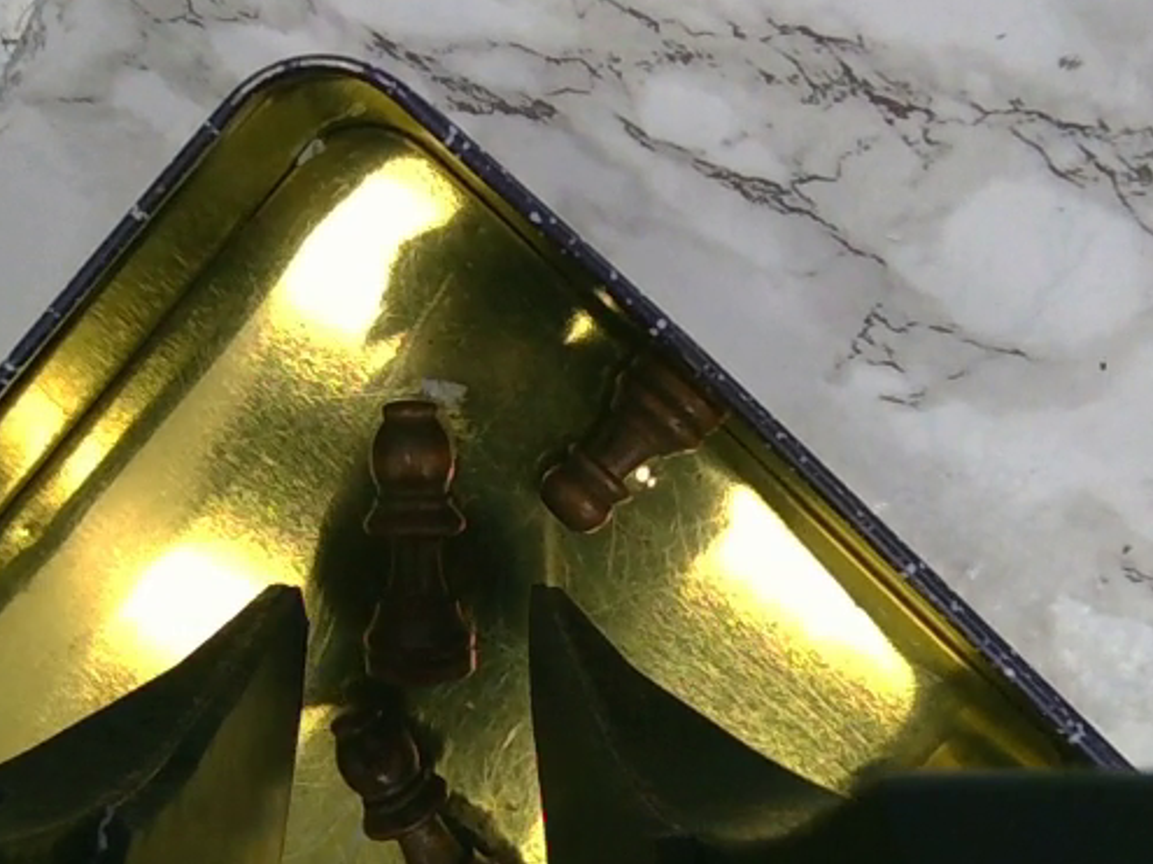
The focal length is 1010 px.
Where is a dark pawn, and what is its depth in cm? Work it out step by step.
Location: (422, 629)
Edges: (401, 401), (423, 686)
Span in pixels = sqrt((423 - 401)^2 + (686 - 401)^2) = 286 px
Actual span ≈ 4.4 cm
Distance from the camera = focal length * actual span / span in pixels = 1010 * 4.4 / 286 = 15.5 cm
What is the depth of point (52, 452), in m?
0.162
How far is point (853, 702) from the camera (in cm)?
17.1
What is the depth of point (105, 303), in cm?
12.7
